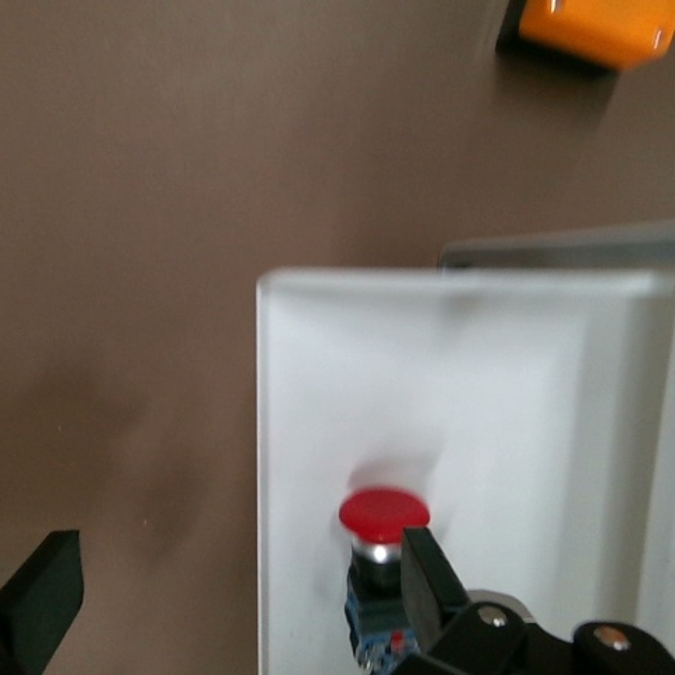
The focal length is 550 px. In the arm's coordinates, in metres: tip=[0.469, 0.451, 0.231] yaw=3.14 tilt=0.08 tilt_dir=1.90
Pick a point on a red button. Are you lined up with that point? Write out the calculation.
Red button: pixel (383, 512)
Going straight down, the gripper lands at: (250, 361)
Offset right in the image: about 0.057 m
Offset up in the image: about -0.025 m
Image right, in the arm's axes = (cos(yaw), sin(yaw)) = (cos(3.14), sin(3.14)) = (-1.000, 0.002)
Image up, in the arm's axes = (-sin(yaw), cos(yaw)) = (-0.002, -1.000)
Move = offset right * image right + offset up * image up = 0.057 * (-1.000, 0.002) + (-0.025) * (-0.002, -1.000) = (-0.057, 0.025) m
Goal = tip + move = (0.469, 0.451) + (-0.057, 0.025) = (0.412, 0.476) m
Distance to move = sqrt((-0.057)^2 + 0.025^2) = 0.062 m
Lined up (within 0.02 m)? 0.062 >= 0.02, so no
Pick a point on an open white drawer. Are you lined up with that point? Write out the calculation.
Open white drawer: pixel (303, 421)
Going straight down, the gripper lands at: (250, 361)
Offset right in the image: about 0.025 m
Offset up in the image: about 0.011 m (measured in the arm's xy plane; from this camera angle, the point appears below the landing spot)
Image right, in the arm's axes = (cos(yaw), sin(yaw)) = (cos(3.14), sin(3.14)) = (-1.000, 0.002)
Image up, in the arm's axes = (-sin(yaw), cos(yaw)) = (-0.002, -1.000)
Move = offset right * image right + offset up * image up = 0.025 * (-1.000, 0.002) + 0.011 * (-0.002, -1.000) = (-0.025, -0.011) m
Goal = tip + move = (0.469, 0.451) + (-0.025, -0.011) = (0.444, 0.440) m
Distance to move = sqrt((-0.025)^2 + (-0.011)^2) = 0.027 m
Lined up (within 0.02 m)? 0.027 >= 0.02, so no
